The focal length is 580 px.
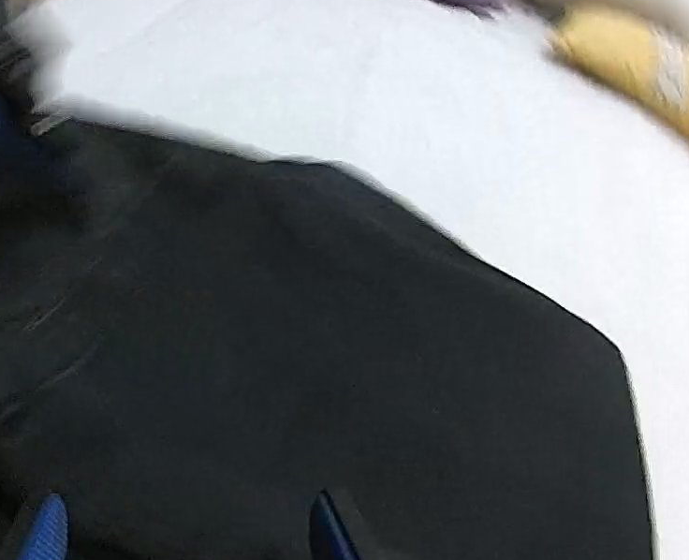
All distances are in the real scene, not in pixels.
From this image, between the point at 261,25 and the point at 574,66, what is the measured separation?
23.76 inches

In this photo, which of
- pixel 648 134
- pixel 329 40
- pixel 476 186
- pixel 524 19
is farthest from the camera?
pixel 524 19

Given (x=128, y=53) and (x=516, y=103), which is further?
(x=516, y=103)

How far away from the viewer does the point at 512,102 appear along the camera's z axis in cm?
64.3

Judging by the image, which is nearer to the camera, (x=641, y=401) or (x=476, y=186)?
(x=641, y=401)

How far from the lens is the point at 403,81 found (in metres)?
0.57

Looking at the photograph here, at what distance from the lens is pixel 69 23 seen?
492 mm

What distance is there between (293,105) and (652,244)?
1.160 ft

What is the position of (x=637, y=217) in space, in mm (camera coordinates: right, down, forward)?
(303, -69, 534)

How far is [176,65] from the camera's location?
0.46 meters

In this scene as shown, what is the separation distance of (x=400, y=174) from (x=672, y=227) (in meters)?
0.35

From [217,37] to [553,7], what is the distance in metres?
1.07

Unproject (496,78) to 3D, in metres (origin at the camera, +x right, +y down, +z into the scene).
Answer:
(0.204, -0.255, 0.693)

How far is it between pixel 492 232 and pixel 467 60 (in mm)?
405

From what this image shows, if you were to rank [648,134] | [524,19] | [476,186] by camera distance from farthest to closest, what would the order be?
[524,19] → [648,134] → [476,186]

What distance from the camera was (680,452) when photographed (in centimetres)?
31.0

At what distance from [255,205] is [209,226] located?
1.10 inches

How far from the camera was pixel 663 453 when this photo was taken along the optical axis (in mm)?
303

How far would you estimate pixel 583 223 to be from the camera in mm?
471

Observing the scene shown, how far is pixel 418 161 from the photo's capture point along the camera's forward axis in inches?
17.43

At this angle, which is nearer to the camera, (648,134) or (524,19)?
(648,134)

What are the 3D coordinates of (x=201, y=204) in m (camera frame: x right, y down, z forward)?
(-0.067, -0.036, 0.269)

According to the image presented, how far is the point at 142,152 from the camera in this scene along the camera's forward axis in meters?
0.28
